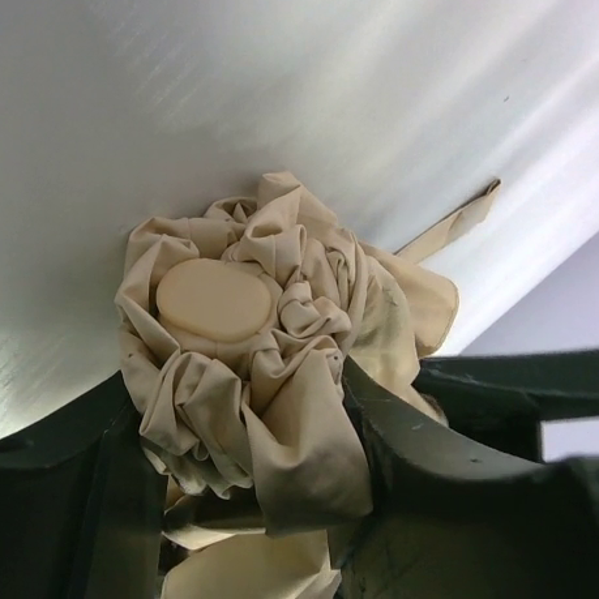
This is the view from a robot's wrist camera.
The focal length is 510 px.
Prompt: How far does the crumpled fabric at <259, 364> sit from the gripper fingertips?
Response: 5.4 centimeters.

